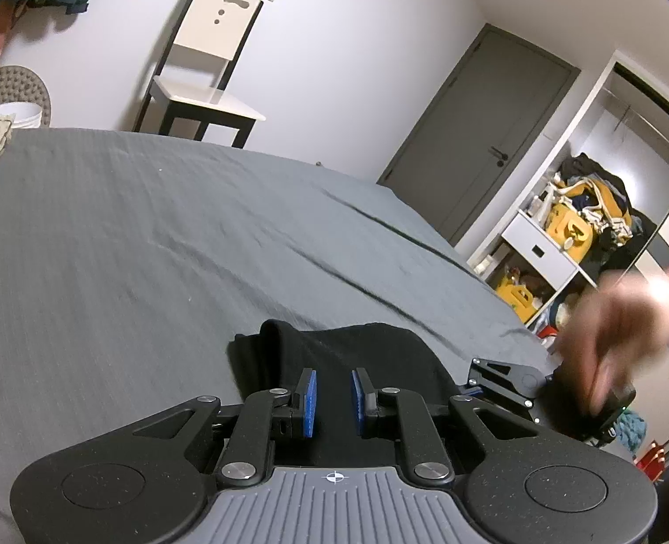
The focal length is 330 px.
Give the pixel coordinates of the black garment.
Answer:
(358, 348)

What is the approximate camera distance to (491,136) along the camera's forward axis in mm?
2082

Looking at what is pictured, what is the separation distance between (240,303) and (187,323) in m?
0.051

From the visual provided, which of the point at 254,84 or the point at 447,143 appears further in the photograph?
the point at 447,143

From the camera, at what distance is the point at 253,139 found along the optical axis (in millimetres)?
1711

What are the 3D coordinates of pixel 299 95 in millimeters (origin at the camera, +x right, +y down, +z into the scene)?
(-198, -1007, 1663)

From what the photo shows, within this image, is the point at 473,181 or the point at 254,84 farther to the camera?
the point at 473,181

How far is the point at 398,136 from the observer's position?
242.1 cm

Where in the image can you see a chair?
(202, 93)

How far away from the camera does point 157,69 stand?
1008 millimetres

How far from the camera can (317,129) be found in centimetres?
192.8

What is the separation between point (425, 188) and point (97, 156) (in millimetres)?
2411

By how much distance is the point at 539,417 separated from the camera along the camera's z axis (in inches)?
8.97

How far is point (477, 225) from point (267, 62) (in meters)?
1.740

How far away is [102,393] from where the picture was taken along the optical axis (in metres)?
0.136

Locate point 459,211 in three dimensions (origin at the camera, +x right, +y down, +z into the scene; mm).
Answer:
(920, -458, 2279)

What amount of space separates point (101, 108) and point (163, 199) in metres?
1.314

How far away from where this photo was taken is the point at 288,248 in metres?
0.349

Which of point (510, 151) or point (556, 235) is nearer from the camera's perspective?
point (556, 235)
